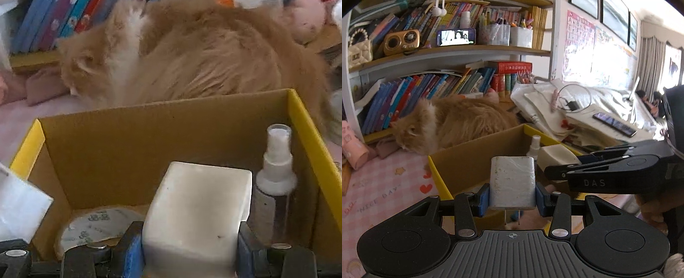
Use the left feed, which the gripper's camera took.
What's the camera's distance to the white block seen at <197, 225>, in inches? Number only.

5.1

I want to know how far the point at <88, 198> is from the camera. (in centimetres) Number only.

38.3

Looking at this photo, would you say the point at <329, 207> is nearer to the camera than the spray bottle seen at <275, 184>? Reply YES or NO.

YES

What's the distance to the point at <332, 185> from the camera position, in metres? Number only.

0.220

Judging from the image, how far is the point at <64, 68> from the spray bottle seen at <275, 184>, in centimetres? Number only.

43.0

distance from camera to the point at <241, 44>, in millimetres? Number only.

421

